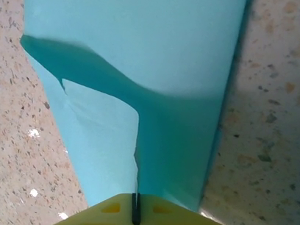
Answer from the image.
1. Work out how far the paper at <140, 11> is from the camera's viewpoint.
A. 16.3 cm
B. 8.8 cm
B.
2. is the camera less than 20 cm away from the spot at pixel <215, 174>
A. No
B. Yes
B.
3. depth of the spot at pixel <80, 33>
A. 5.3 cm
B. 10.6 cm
B.
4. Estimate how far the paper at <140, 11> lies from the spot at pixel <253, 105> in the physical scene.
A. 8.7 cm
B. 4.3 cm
B.
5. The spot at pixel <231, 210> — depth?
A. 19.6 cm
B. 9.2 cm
B.
